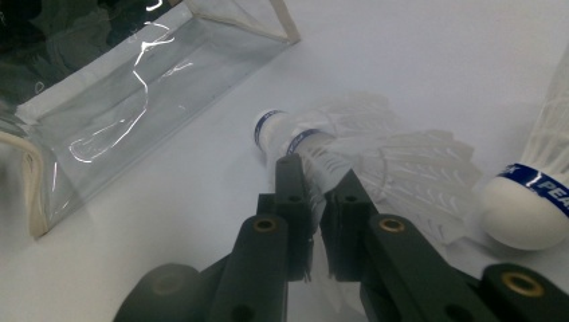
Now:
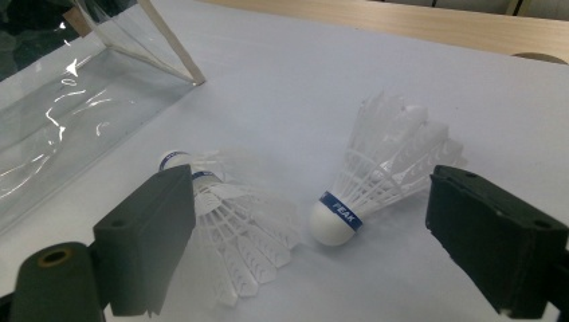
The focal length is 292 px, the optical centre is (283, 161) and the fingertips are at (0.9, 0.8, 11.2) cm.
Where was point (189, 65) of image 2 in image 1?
[285, 18]
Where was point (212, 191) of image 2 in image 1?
[330, 150]
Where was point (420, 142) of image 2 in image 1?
out of view
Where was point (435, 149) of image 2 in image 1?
out of view
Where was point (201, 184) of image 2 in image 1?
[311, 145]
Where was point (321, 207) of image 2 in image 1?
[510, 186]
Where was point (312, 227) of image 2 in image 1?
[488, 217]
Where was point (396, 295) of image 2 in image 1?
out of view
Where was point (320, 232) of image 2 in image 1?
[506, 226]
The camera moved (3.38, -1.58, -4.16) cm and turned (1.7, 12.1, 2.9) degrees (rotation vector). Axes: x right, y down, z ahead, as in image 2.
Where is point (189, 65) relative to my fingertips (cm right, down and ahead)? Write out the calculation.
Same point in image 1: (285, 18)
Lens distortion: small
With the camera's turn undone = (285, 18) rotated by (-1.7, -12.1, -2.9) degrees = (216, 27)
Disparity in y = 27 - 65 = -38 px
Pixels from centre = 27 - 161 = -134 px
Depth = (focal length * move down - pixels from centre * move ahead) / disparity = (292 * (-1.58) - (-134) * (-4.16)) / (-38) = (-461.36 - 557.44) / (-38) = -1018.8 / (-38) = 26.8 cm
Right of the camera = (x - centre x) * depth / focal length = (189 - 283) * 26.8 / 292 = -8.6 cm
Down from the camera = (y - centre y) * depth / focal length = (65 - 161) * 26.8 / 292 = -8.8 cm
From the fingertips = (right, down, depth) - fingertips = (-8.6, -8.8, 26.8) - (0.9, 0.8, 11.2) = (-9.5, -9.6, 15.6) cm
Between the fingers? no
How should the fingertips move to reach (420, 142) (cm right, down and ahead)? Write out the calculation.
Same point in image 1: out of view, so can't triangulate
Depth by eye ~ 13.4 cm
Right of the camera = (x - centre x) * depth / focal length = (420 - 283) * 13.4 / 292 = 6.3 cm
Down from the camera = (y - centre y) * depth / focal length = (142 - 161) * 13.4 / 292 = -0.9 cm
From the fingertips = (right, down, depth) - fingertips = (6.3, -0.9, 13.4) - (0.9, 0.8, 11.2) = (5.4, -1.7, 2.2) cm
Between the fingers? no
